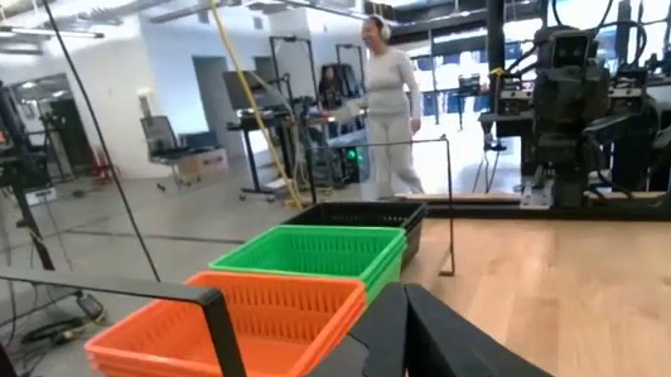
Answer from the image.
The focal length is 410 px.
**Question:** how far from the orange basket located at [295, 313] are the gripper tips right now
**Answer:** Around 24.3 cm to the orange basket located at [295, 313].

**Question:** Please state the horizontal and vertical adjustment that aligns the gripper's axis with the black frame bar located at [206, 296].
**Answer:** Aligning the claw with the black frame bar located at [206, 296] in the tool frame takes 7.6 cm left and 2.4 cm down.

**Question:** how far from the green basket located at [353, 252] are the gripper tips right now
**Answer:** Around 31.9 cm to the green basket located at [353, 252].

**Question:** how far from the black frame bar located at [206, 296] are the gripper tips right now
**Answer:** Around 9.1 cm to the black frame bar located at [206, 296].

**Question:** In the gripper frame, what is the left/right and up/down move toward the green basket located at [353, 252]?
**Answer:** Aligning the claw with the green basket located at [353, 252] in the tool frame takes 3.1 cm left and 11.2 cm down.

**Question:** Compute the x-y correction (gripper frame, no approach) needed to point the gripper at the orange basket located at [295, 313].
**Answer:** The alignment correction needed for the orange basket located at [295, 313] in the tool frame is 7.4 cm left and 12.3 cm down.

